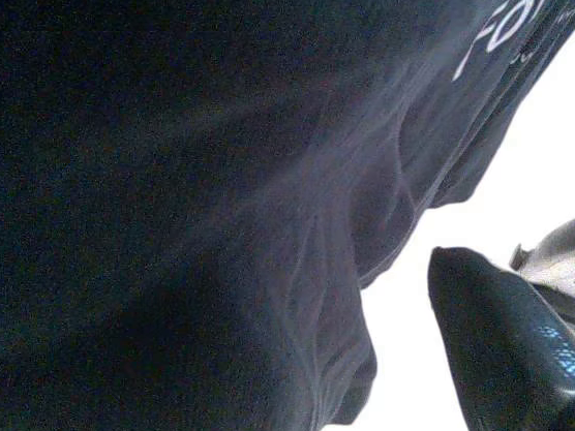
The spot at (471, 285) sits 8 centimeters from the camera.
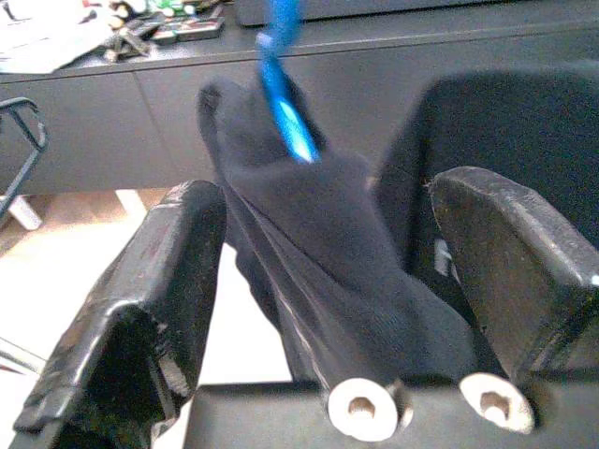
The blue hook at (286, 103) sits 12 centimeters from the camera.
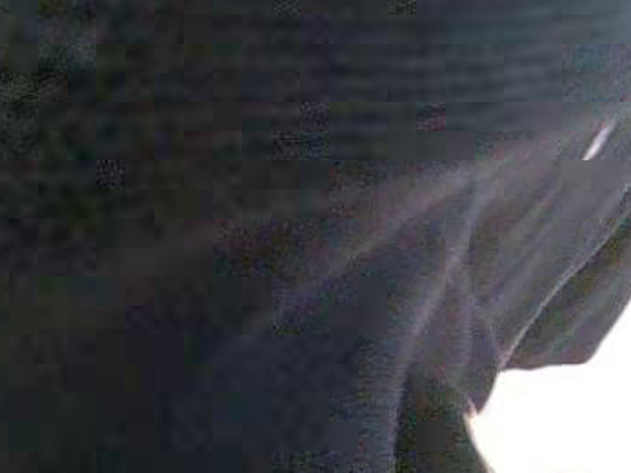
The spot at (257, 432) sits 6 centimeters from the camera.
